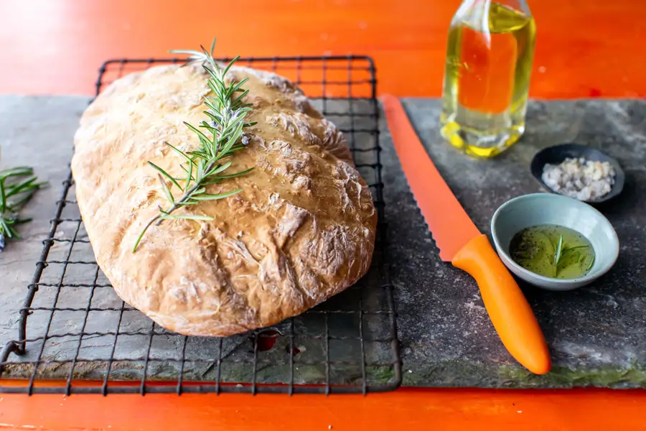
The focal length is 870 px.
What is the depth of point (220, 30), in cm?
92.5
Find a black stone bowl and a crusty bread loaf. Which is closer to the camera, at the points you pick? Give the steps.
Black stone bowl: pixel (577, 153), depth: about 72.7 cm
Crusty bread loaf: pixel (248, 227), depth: about 57.5 cm
Depths: 57.5 < 72.7
Closer: crusty bread loaf
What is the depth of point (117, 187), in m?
0.610
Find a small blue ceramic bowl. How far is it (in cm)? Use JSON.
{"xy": [555, 216], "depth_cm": 65.7}
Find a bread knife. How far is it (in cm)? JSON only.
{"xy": [468, 246], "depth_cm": 62.9}
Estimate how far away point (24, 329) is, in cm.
60.4
